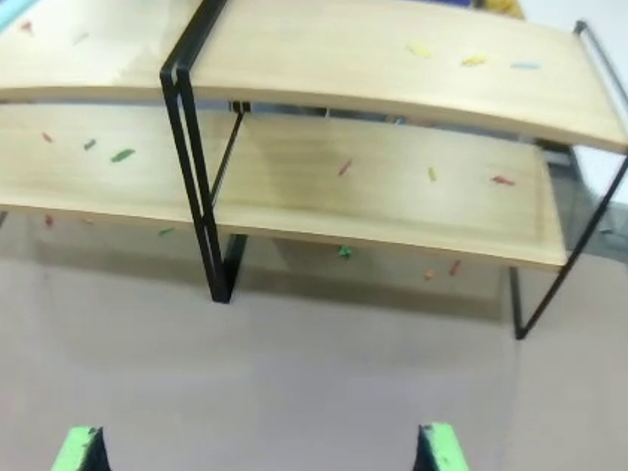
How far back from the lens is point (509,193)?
About 24.3 in.
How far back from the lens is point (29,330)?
About 26.0 in.
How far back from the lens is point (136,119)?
About 27.1 in.
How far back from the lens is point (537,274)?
About 29.1 in.
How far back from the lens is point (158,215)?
About 22.9 in.
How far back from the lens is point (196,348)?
About 25.8 in.
